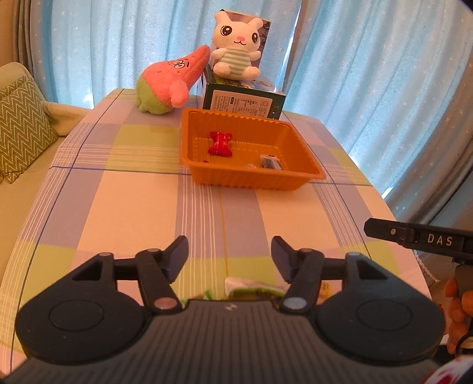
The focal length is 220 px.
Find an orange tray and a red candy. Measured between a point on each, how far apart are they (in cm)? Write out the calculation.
Orange tray: at (254, 180), depth ~ 39.4 cm
Red candy: at (220, 144), depth ~ 45.7 cm
Difference across the image ~ 10.1 cm
Depth difference = 45.7 - 39.4 = 6.3 cm
Straight-line distance = sqrt(difference across the image**2 + depth difference**2) = sqrt(10.1**2 + 6.3**2) = 11.9 cm
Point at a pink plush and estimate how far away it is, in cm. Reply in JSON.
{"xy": [170, 80], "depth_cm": 50.5}
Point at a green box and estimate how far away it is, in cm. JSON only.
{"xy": [244, 102], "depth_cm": 51.4}
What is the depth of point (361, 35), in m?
0.574
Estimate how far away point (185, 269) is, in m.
0.282
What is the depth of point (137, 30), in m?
0.653
